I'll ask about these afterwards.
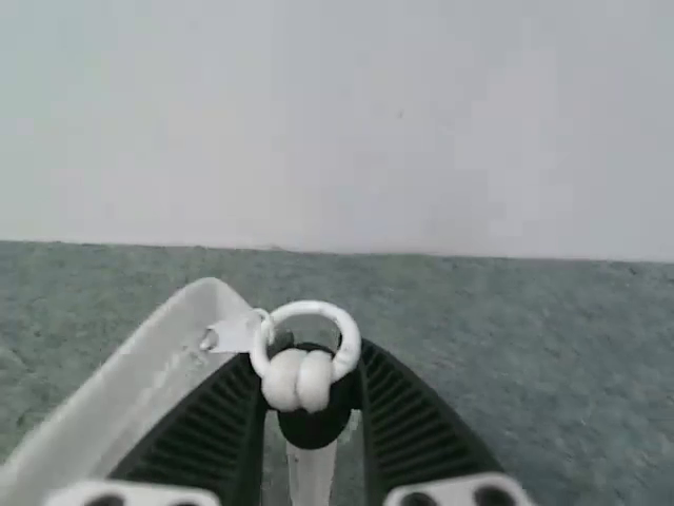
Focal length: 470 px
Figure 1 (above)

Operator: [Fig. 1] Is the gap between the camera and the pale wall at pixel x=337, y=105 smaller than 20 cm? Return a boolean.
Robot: False
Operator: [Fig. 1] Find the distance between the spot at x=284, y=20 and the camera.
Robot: 30.1 cm
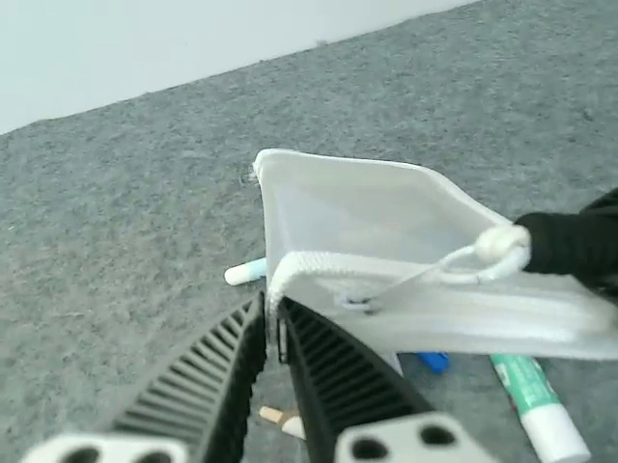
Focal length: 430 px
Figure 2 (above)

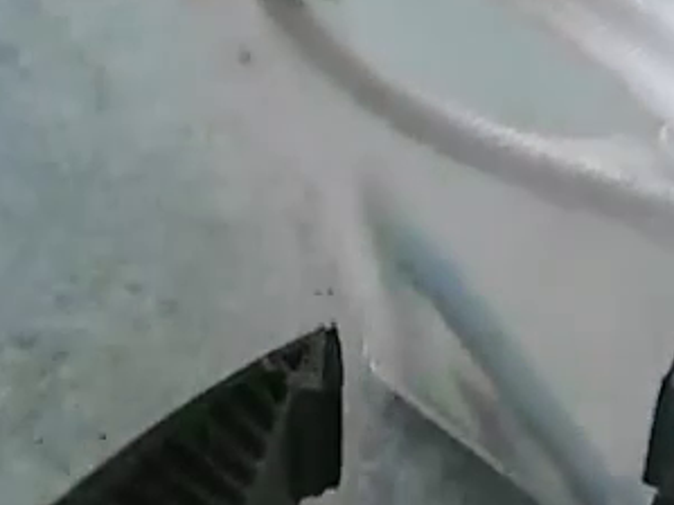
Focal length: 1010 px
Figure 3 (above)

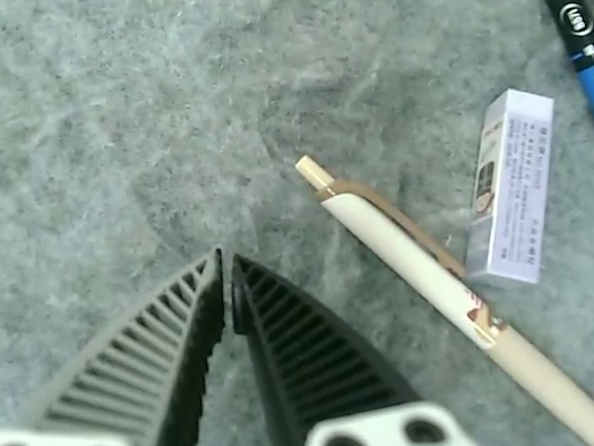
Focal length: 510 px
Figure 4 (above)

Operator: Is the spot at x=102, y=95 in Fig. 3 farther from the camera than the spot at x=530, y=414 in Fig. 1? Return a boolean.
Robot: True
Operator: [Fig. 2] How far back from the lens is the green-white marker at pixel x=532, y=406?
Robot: 19.4 cm
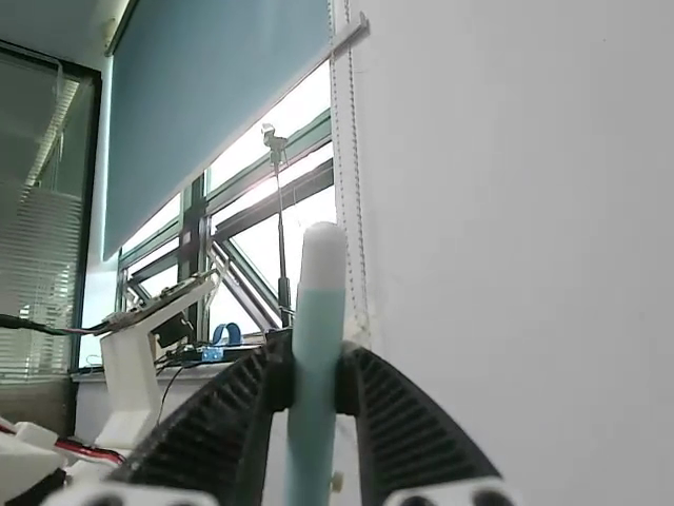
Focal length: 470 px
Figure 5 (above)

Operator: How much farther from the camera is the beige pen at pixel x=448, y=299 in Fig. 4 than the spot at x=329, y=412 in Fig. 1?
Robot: 4.4 cm
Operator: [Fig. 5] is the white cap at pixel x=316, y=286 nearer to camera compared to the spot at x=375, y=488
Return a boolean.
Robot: False
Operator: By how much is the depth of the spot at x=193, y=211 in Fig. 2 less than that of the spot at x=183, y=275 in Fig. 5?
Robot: 120.0 cm
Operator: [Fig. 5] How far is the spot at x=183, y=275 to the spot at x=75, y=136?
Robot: 110.0 cm
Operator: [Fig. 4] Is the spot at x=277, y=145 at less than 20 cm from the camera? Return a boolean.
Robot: True
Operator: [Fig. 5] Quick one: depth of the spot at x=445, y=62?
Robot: 61.5 cm
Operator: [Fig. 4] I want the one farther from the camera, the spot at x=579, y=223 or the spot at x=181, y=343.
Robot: The spot at x=579, y=223
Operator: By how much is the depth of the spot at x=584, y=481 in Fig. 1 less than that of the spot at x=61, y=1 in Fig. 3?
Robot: 23.0 cm
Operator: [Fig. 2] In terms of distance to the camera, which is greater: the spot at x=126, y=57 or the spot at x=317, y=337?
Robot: The spot at x=126, y=57
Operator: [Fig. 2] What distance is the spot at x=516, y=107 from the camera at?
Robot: 31.3 cm
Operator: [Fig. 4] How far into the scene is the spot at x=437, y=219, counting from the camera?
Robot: 17.3 cm
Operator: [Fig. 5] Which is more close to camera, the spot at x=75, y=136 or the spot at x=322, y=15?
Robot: The spot at x=322, y=15
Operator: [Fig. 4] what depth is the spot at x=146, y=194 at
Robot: 16.0 cm
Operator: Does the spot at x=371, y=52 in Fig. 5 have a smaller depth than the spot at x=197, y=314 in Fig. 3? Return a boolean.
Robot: False
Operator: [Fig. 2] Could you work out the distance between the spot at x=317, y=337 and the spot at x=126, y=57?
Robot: 38.1 cm
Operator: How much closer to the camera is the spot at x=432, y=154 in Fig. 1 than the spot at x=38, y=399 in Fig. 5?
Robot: 143.4 cm
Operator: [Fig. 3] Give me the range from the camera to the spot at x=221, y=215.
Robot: 40.0 cm
